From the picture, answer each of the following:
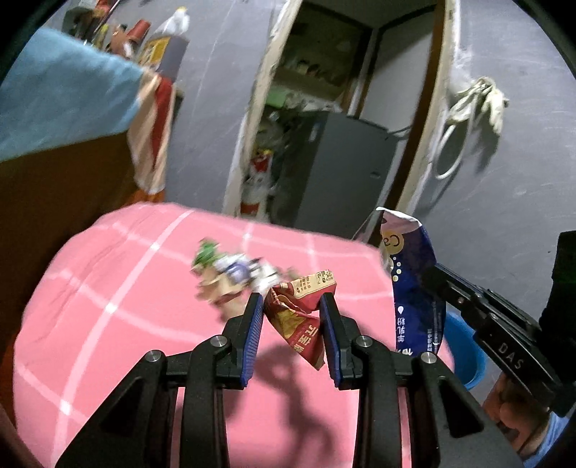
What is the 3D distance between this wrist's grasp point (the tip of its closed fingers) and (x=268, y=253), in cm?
19.3

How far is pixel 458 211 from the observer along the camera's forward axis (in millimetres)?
706

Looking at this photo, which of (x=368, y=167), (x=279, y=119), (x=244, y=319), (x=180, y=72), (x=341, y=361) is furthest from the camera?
(x=279, y=119)

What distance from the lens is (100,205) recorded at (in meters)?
0.26

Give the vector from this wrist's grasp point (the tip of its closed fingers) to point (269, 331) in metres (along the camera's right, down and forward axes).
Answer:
(-0.018, 0.046, 0.059)

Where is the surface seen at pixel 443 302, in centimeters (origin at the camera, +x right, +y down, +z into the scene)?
(12.1, 4.7, 13.9)

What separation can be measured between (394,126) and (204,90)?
118.0 cm

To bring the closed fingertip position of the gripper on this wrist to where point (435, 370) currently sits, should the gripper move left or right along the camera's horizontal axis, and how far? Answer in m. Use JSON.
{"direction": "right", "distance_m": 0.053}

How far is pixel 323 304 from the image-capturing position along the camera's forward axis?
106 mm

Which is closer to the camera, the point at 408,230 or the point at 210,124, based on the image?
the point at 408,230

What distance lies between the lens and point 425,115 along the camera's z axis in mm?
720

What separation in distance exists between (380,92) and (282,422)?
1892mm

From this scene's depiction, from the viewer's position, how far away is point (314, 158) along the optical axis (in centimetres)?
104.2

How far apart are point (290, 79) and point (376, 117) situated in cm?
81.0

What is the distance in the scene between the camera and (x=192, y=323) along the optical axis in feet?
0.55

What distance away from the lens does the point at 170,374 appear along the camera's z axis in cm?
6.1

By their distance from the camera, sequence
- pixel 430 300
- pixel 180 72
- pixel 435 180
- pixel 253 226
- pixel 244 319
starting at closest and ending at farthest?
pixel 244 319 < pixel 430 300 < pixel 253 226 < pixel 180 72 < pixel 435 180

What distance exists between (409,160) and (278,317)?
3.277 feet

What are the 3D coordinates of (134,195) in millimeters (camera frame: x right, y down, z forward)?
(-332, -101, 382)

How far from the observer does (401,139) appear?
1.09 m

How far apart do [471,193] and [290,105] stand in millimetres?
1479

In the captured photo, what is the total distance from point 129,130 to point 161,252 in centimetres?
25.3

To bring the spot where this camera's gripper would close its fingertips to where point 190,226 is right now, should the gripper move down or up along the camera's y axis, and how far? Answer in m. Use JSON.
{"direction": "up", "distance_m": 0.059}

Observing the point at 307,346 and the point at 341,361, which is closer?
the point at 341,361

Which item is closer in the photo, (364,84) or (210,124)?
(210,124)

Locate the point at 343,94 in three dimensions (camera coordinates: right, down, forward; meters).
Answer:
(0.492, -1.352, 1.644)

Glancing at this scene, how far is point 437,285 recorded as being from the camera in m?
0.13
